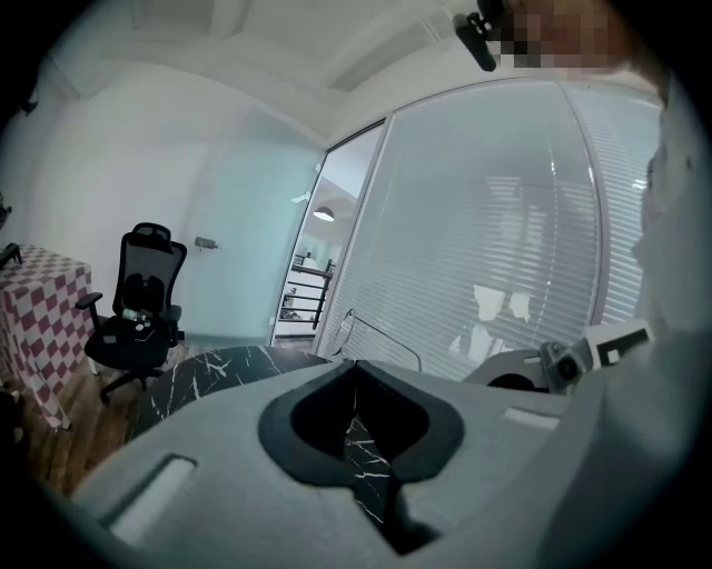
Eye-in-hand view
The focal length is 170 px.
Query: What's the z-distance of pixel <418, 269> from the camera?
Result: I'd estimate 67 cm.
Query: depth from camera for pixel <348, 140>
Result: 136 cm from the camera.
Query: Of pixel <376, 126> and pixel <302, 271>, which one is farther from the camera?
Result: Pixel <302, 271>, by depth.
Query: Pixel <457, 192> is how far from pixel <418, 269>?
Result: About 36 cm.
Query: Work out whether pixel <317, 256> or pixel <457, 192> is the more distant one.
Result: Pixel <317, 256> lies farther out.
